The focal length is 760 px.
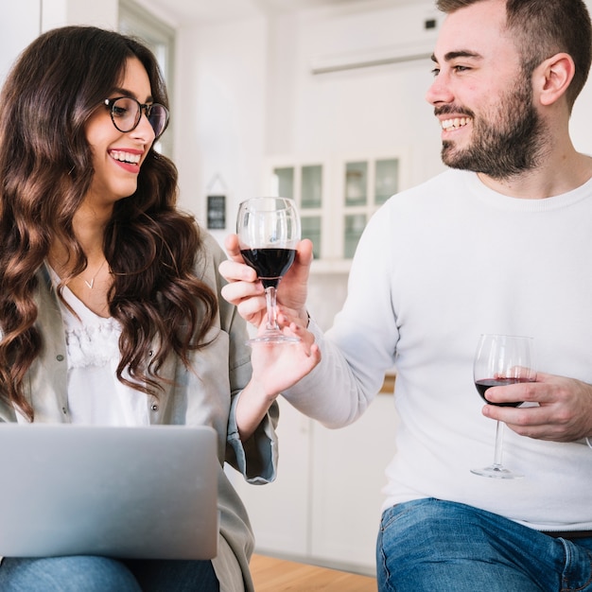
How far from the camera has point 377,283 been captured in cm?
164

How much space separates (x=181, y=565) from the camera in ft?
4.44

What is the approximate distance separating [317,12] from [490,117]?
340 centimetres

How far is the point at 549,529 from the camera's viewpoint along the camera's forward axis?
143 cm

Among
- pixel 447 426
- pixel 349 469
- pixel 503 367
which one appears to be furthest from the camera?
pixel 349 469

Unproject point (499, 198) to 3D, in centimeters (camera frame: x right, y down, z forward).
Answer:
(43, -21, 163)

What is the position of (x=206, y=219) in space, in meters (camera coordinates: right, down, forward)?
(-0.57, -0.49, 4.92)

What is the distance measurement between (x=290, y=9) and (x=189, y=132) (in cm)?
100

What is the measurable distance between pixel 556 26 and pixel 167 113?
0.88m

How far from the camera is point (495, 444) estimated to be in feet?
4.81

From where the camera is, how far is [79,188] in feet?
5.39

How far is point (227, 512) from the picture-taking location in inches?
61.0

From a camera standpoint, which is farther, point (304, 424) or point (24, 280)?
point (304, 424)

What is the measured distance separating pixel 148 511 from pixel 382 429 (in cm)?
277

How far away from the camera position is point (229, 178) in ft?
15.8

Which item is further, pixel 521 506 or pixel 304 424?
pixel 304 424

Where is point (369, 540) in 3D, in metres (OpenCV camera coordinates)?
(0.36, 1.20, 3.74)

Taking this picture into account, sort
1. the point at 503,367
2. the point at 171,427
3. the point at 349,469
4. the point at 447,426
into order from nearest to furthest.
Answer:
1. the point at 171,427
2. the point at 503,367
3. the point at 447,426
4. the point at 349,469

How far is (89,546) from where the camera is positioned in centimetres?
114

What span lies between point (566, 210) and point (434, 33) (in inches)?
120

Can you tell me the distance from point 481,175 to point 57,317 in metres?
0.96

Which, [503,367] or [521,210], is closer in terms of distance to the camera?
[503,367]

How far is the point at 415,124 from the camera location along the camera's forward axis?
454 cm
